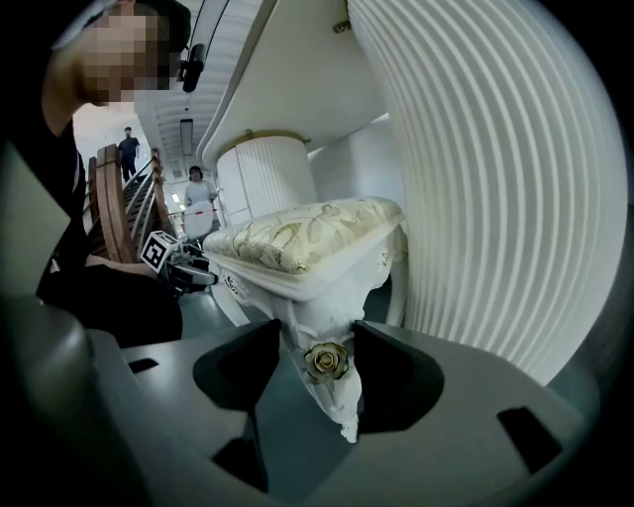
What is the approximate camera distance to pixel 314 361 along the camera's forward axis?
0.256ft

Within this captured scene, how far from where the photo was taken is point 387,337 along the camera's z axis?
0.06m

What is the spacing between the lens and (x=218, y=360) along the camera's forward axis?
0.05m

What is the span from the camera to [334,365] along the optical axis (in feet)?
0.25

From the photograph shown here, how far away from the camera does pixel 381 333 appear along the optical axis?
6.9 cm

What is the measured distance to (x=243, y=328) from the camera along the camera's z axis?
73mm

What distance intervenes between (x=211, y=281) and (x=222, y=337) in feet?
0.89

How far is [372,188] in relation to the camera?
50.4cm

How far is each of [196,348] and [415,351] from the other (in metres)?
0.09

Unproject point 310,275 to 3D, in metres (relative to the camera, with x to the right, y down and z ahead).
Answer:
(-0.004, 0.014, 0.080)

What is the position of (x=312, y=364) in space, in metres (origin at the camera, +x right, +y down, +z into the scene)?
(-0.003, 0.069, 0.078)

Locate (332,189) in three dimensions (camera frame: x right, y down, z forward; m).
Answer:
(0.062, -0.264, 0.617)

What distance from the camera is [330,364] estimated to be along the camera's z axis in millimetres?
76

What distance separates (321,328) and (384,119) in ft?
1.97

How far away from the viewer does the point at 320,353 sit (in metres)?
0.08

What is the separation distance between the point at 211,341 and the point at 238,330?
0.053 ft
